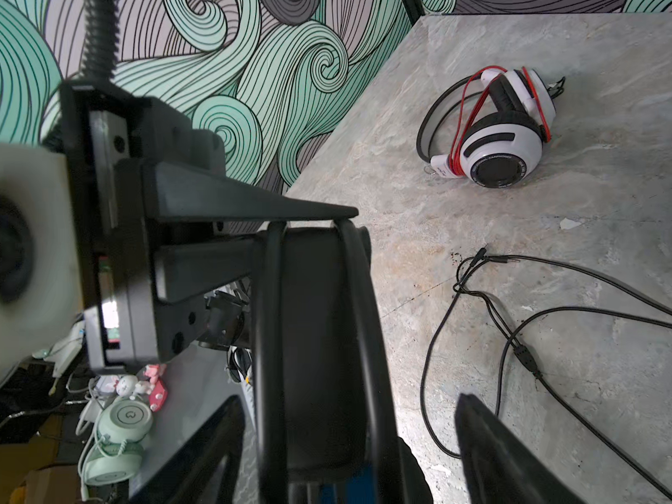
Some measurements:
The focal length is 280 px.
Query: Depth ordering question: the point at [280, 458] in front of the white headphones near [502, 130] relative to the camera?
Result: yes
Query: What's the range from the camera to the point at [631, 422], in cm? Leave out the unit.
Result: 25.2
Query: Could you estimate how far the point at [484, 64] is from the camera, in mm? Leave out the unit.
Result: 518
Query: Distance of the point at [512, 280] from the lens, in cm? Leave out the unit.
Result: 35.6
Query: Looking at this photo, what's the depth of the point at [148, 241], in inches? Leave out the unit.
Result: 4.3
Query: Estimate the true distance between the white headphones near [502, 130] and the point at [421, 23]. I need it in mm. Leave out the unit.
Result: 523
